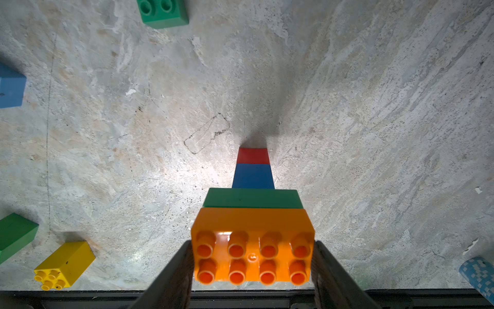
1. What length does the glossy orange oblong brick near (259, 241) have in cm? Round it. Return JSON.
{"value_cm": 6}
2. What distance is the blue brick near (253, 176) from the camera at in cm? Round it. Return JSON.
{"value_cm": 15}
